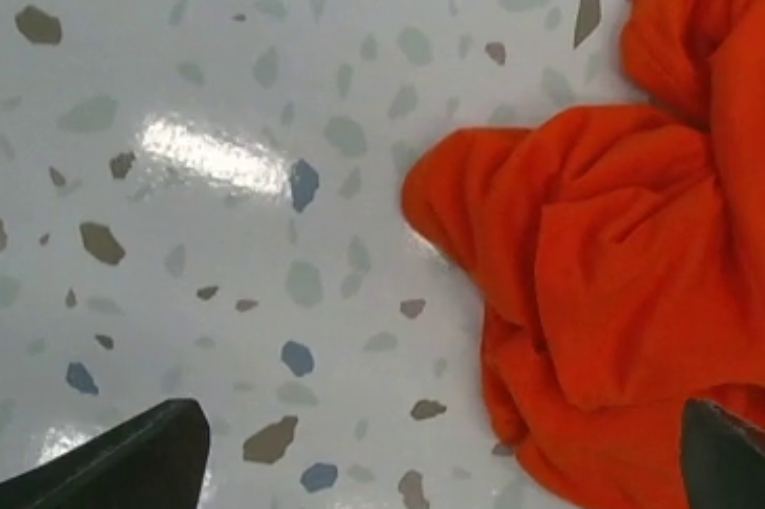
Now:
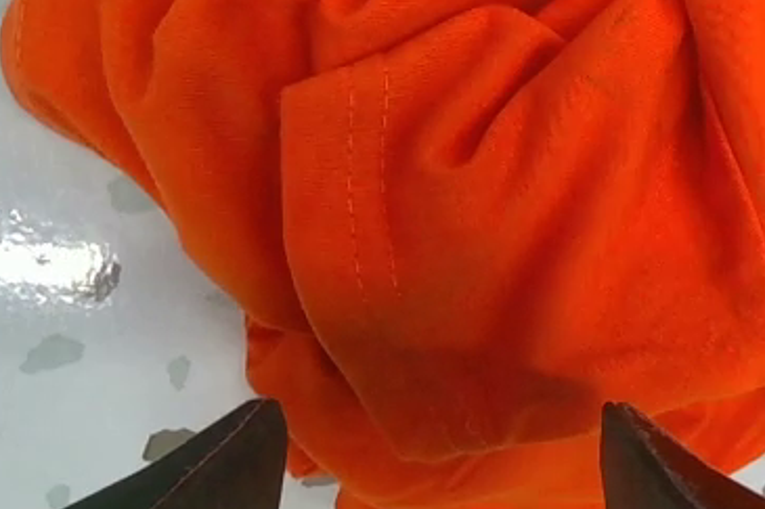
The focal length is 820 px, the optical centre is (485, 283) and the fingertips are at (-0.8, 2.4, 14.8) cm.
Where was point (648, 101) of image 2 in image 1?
[706, 232]
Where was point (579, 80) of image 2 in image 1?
[674, 218]
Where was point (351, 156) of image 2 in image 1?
[570, 235]
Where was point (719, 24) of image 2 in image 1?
[740, 202]
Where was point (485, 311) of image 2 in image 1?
[624, 316]
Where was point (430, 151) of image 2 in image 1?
[606, 237]
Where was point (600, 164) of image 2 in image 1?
[682, 256]
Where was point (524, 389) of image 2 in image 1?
[640, 361]
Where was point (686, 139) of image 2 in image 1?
[725, 255]
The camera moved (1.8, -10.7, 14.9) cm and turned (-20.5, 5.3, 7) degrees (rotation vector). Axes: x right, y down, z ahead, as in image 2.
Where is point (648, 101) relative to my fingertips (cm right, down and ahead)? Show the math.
In image 1: (706, 232)
Lens distortion: small
Without the rotation = (706, 232) rotated by (20.5, -5.3, -7) degrees = (616, -103)
Disparity in y = -103 - 101 = -204 px
Pixels from centre = -103 - 283 = -386 px
Depth = (focal length · move down - pixels from centre · move ahead) / disparity = (820 · (-10.7) - (-386) · 14.9) / (-204) = (-8774 - (-5751.4)) / (-204) = -3022.6 / (-204) = 14.8 cm
Right of the camera = (x - centre x) · depth / focal length = (648 - 485) · 14.8 / 820 = 2.9 cm
Down from the camera = (y - centre y) · depth / focal length = (101 - 283) · 14.8 / 820 = -3.3 cm
From the fingertips = (right, down, depth) - fingertips = (2.9, -3.3, 14.8) - (-0.8, 2.4, 14.8) = (3.7, -5.7, 0.0) cm
Would the fingertips close on that exact spot? no
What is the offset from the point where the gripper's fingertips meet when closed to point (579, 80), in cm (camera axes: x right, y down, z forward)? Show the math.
In image 1: (674, 218)
Lens distortion: small
Without the rotation = (674, 218) rotated by (20.5, -5.3, -7) degrees = (581, -116)
Disparity in y = -116 - 80 = -196 px
Pixels from centre = -116 - 283 = -399 px
Depth = (focal length · move down - pixels from centre · move ahead) / disparity = (820 · (-10.7) - (-399) · 14.9) / (-196) = (-8774 - (-5945.1)) / (-196) = -2828.9 / (-196) = 14.4 cm
Right of the camera = (x - centre x) · depth / focal length = (579 - 485) · 14.4 / 820 = 1.7 cm
Down from the camera = (y - centre y) · depth / focal length = (80 - 283) · 14.4 / 820 = -3.6 cm
From the fingertips = (right, down, depth) - fingertips = (1.7, -3.6, 14.4) - (-0.8, 2.4, 14.8) = (2.5, -6.0, -0.4) cm
Would the fingertips close on that exact spot? no
